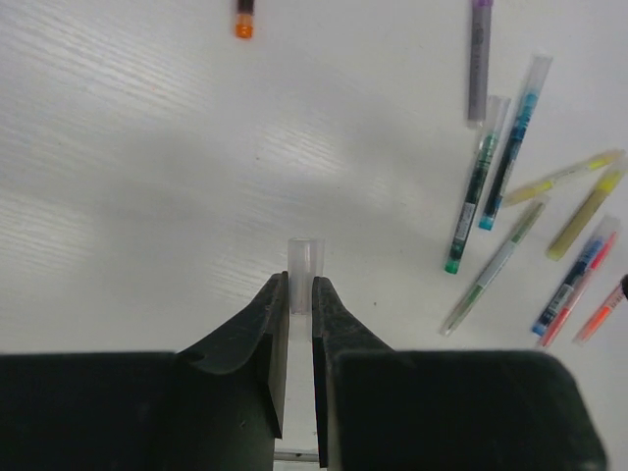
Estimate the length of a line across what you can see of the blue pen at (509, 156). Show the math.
Physical size ≈ 14.1 cm
Opposite edges: (486, 229), (543, 56)
Size in pixels = √((543 - 486)² + (229 - 56)²) = 182 px
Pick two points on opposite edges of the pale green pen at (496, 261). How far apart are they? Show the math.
Physical size ≈ 15.2 cm
Opposite edges: (443, 335), (545, 196)
Size in pixels = √((545 - 443)² + (335 - 196)²) = 172 px
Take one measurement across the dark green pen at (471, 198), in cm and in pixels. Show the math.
Physical size ≈ 14.1 cm
Opposite edges: (451, 272), (500, 96)
Size in pixels = √((500 - 451)² + (272 - 96)²) = 183 px
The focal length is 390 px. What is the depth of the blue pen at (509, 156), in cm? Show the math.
Depth = focal length · physical size / size in pixels = 390 · 14.1 / 182 = 30.2 cm
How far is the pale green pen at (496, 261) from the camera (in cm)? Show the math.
Depth = focal length · physical size / size in pixels = 390 · 15.2 / 172 = 34.5 cm
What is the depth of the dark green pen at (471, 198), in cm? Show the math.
Depth = focal length · physical size / size in pixels = 390 · 14.1 / 183 = 30.0 cm
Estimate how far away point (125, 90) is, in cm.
19.8
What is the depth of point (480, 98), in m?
0.281
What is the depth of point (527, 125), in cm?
30.3
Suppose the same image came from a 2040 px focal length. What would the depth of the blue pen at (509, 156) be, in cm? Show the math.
Depth = focal length · physical size / size in pixels = 2040 · 14.1 / 182 = 158.0 cm
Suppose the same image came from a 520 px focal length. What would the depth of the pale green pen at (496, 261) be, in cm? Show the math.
Depth = focal length · physical size / size in pixels = 520 · 15.2 / 172 = 46.0 cm
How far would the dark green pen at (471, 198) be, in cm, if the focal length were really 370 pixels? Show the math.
Depth = focal length · physical size / size in pixels = 370 · 14.1 / 183 = 28.5 cm
